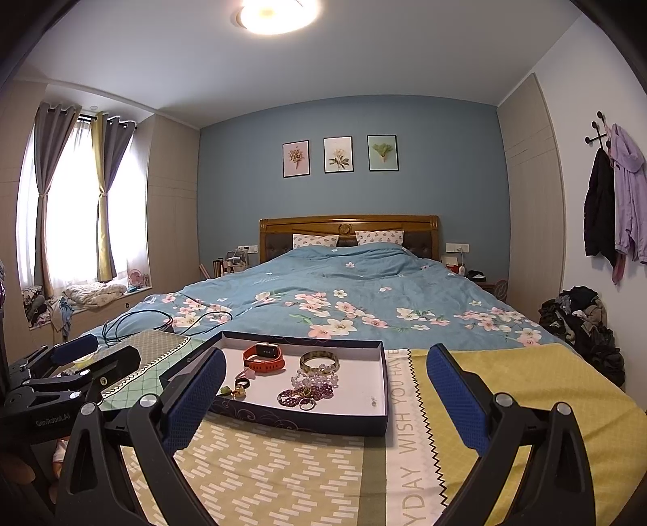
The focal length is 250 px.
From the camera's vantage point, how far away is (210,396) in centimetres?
8.7

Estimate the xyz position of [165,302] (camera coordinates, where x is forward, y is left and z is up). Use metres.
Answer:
(1.002, 0.755, -0.107)

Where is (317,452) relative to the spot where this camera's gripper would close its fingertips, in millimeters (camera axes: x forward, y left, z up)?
(79, 8, -138)

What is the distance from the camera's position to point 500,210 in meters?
2.05

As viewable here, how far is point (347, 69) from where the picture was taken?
1642 millimetres

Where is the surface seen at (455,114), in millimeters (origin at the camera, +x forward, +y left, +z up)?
(1950, -1394, 1770)

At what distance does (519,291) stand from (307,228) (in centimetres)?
224.5

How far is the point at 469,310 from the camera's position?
0.88 m

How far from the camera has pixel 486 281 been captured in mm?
2199

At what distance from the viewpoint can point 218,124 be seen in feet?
8.26

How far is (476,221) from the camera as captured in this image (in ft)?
7.03

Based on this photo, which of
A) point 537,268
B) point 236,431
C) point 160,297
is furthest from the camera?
point 537,268

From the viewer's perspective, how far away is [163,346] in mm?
427

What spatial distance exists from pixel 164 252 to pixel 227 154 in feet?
4.48

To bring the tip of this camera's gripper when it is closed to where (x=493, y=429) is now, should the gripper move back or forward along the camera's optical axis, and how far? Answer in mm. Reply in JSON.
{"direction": "back", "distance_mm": 75}

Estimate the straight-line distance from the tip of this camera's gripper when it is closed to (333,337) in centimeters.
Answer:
52.3

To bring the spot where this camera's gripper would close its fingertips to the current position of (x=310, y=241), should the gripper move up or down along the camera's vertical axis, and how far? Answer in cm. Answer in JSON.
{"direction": "up", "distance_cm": 39.5}

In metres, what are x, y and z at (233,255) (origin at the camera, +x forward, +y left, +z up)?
(2.738, 1.062, 0.286)

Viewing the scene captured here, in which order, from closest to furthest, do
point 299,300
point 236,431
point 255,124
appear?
point 236,431, point 299,300, point 255,124

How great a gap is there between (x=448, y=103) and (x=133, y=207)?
11.754ft

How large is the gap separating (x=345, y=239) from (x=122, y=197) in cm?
244.7

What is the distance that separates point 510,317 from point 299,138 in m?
2.52

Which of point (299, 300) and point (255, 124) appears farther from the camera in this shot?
point (255, 124)

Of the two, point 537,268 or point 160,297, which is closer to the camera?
point 160,297

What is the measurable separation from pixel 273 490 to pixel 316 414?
9.4cm

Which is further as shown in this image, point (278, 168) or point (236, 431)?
point (278, 168)

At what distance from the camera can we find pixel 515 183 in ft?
5.96
